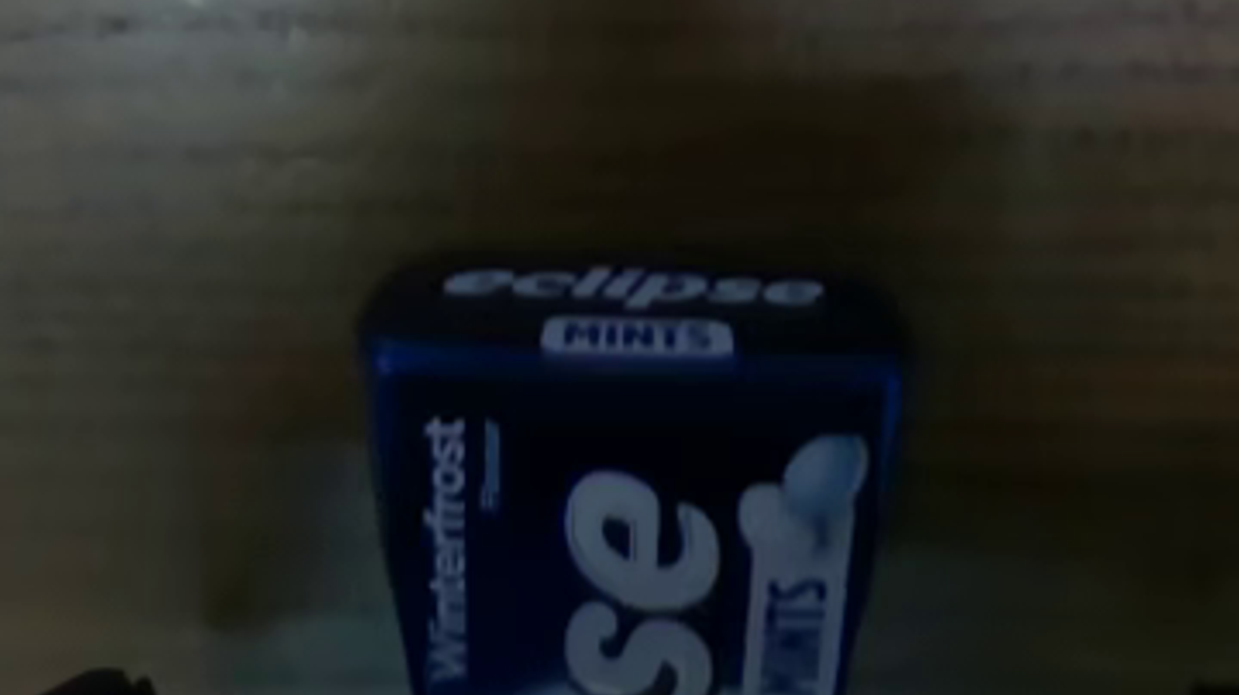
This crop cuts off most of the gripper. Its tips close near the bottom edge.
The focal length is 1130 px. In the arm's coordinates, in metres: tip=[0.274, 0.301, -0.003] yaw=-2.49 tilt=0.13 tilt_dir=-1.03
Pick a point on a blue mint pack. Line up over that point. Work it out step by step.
Blue mint pack: pixel (628, 621)
Going straight down, the gripper lands at: (678, 683)
Error right in the image ~ -0.004 m
Error up in the image ~ 0.017 m
Image right, in the arm's axes = (cos(yaw), sin(yaw)) = (cos(-2.49), sin(-2.49)) = (-0.795, -0.606)
Image up, in the arm's axes = (-sin(yaw), cos(yaw)) = (0.606, -0.795)
Move = error right * image right + error up * image up = -0.004 * (-0.795, -0.606) + 0.017 * (0.606, -0.795) = (0.013, -0.011) m
Target = tip + move = (0.274, 0.301) + (0.013, -0.011) = (0.287, 0.290) m
Distance to move = sqrt(0.013**2 + (-0.011)**2) = 0.017 m
Already lined up (within 0.02 m)? 0.017 < 0.02, so yes
